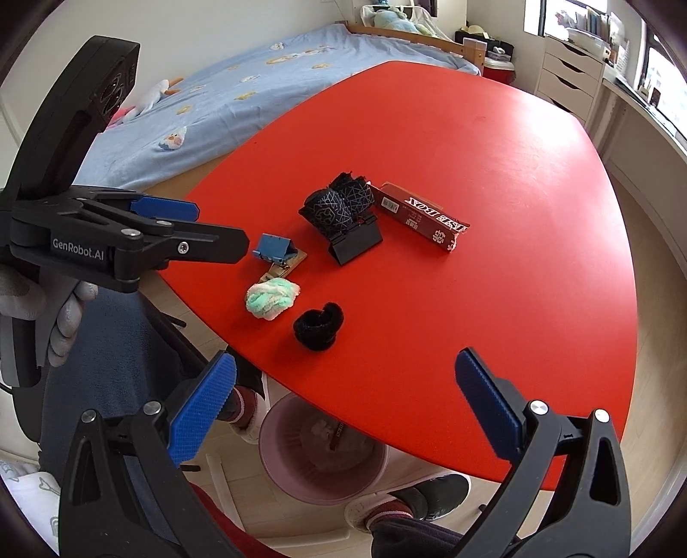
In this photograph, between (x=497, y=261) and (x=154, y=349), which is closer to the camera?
(x=497, y=261)

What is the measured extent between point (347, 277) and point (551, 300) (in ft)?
0.549

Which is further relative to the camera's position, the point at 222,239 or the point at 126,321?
the point at 126,321

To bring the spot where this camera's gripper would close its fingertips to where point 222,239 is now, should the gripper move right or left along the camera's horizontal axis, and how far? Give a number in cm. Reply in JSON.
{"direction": "left", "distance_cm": 5.9}

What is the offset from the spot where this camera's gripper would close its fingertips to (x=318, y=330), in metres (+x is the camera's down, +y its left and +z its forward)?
(-0.006, 0.016, 0.024)

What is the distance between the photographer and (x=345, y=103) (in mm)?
360

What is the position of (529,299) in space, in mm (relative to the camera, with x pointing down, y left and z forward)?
(17, -143, 167)

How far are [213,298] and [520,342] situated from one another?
236 mm

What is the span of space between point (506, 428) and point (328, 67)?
3.316 ft

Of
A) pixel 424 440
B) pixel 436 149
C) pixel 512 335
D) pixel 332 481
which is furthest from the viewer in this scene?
pixel 332 481

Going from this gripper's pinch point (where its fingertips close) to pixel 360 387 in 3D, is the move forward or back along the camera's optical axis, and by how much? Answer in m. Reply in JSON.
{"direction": "forward", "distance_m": 0.023}

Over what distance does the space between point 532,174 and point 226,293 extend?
0.351m

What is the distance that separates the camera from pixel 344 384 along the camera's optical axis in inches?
6.10

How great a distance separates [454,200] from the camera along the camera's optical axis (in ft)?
0.737

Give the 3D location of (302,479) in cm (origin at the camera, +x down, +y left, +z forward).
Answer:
(37.1, 7.6, 37.9)

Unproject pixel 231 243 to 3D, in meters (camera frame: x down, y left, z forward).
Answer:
(-0.017, 0.055, 0.122)

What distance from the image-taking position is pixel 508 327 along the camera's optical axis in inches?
6.27

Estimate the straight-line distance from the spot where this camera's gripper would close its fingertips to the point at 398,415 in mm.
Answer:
57

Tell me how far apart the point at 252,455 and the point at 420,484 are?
0.401 meters

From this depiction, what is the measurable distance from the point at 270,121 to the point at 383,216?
1.732 feet

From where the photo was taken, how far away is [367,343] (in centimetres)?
16.7

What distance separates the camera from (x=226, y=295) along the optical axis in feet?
0.645

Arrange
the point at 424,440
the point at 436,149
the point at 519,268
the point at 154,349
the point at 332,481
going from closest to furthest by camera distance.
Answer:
the point at 424,440, the point at 519,268, the point at 154,349, the point at 436,149, the point at 332,481

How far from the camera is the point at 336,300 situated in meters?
0.185

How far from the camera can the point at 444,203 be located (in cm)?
22.4

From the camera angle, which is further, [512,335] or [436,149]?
[436,149]

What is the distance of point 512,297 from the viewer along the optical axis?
17.0 cm
